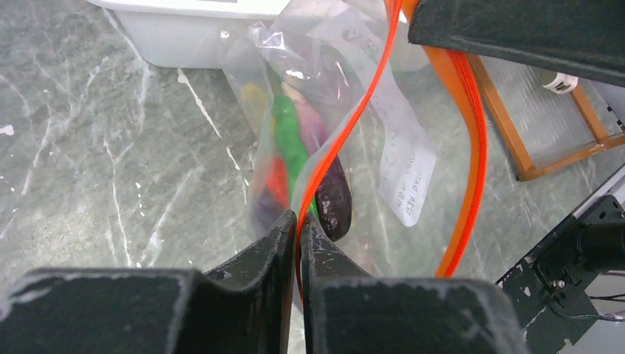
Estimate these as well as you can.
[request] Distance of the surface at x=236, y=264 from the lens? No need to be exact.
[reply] Approximately 0.08 metres.
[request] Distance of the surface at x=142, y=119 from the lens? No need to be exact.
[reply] Close to 0.35 metres.
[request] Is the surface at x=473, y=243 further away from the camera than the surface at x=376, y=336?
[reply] yep
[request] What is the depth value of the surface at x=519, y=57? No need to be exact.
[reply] Depth: 0.10 metres.
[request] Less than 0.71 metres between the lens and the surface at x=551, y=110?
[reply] yep
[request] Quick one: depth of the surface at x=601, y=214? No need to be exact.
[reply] The depth is 0.48 metres.
